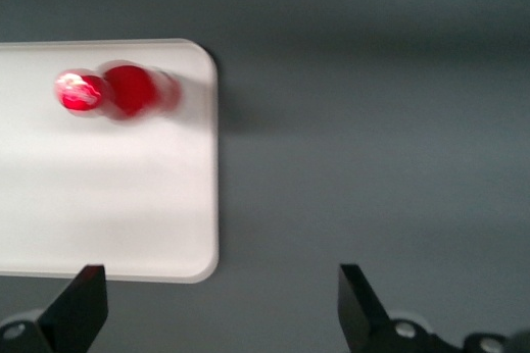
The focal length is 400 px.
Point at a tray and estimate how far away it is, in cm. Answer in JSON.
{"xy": [35, 189], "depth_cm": 45.3}
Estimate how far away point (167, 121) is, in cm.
43.5
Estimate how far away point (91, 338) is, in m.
0.12
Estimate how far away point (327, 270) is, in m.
0.44
